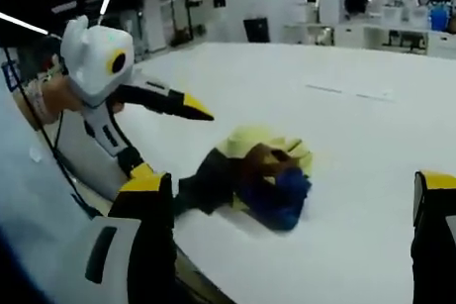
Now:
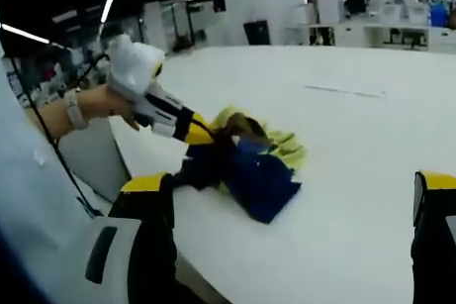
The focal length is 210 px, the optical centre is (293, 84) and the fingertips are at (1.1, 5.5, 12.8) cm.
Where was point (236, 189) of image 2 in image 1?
[246, 196]
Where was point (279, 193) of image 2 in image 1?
[287, 199]
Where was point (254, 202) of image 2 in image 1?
[264, 208]
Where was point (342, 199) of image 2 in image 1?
[349, 204]
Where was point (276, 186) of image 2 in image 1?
[284, 192]
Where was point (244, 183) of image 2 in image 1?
[254, 189]
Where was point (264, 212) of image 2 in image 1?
[274, 218]
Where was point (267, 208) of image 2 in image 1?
[276, 214]
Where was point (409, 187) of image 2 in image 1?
[409, 188]
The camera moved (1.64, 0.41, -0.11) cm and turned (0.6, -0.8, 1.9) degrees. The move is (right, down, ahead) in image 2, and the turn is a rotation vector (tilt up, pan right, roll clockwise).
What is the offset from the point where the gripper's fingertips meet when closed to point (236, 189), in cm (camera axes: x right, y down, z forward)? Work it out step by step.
Same point in image 1: (246, 196)
Lens distortion: too large to triangulate
Estimated depth ≈ 27.3 cm
Right of the camera ≈ -8.3 cm
Down from the camera ≈ 15.5 cm
From the fingertips = (right, down, depth) − fingertips = (-8.3, 15.5, 27.3) − (1.1, 5.5, 12.8) = (-9.4, 10.0, 14.5) cm
Between the fingers? no
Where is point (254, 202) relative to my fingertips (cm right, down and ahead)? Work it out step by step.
Same point in image 1: (264, 208)
Lens distortion: too large to triangulate
Estimated depth ≈ 25.8 cm
Right of the camera ≈ -5.4 cm
Down from the camera ≈ 16.6 cm
From the fingertips = (right, down, depth) − fingertips = (-5.4, 16.6, 25.8) − (1.1, 5.5, 12.8) = (-6.5, 11.1, 13.0) cm
Between the fingers? no
